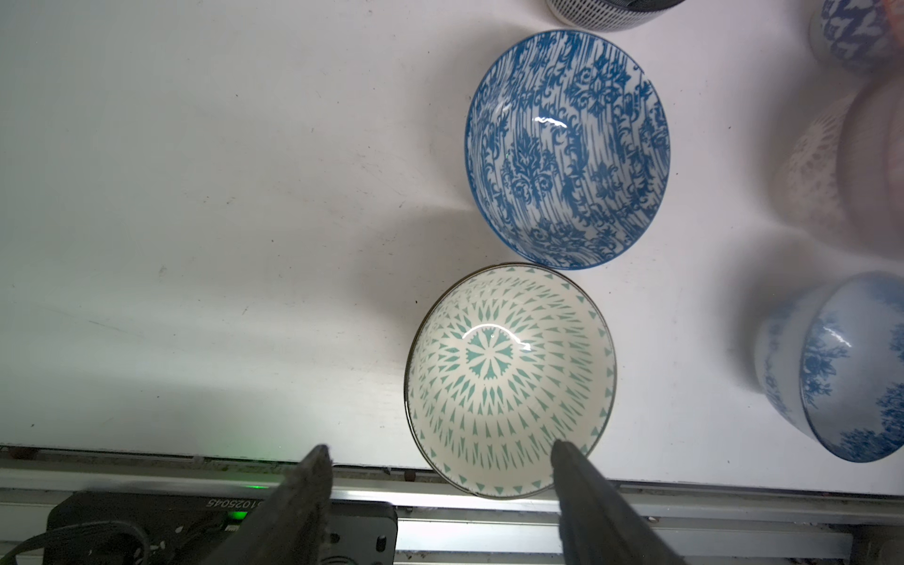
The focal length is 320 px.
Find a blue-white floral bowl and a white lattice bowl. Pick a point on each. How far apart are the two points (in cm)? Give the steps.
Blue-white floral bowl: pixel (568, 147), depth ≈ 21.3 cm
White lattice bowl: pixel (509, 377), depth ≈ 22.1 cm
Offset in the image plane ≈ 15.2 cm
Depth offset = 22.1 - 21.3 = 0.8 cm
Straight-line distance = √(offset in the image plane² + depth offset²) = √(15.2² + 0.8²) = 15.2 cm
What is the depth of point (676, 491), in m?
0.254
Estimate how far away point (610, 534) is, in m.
0.065
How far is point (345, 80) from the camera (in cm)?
20.2
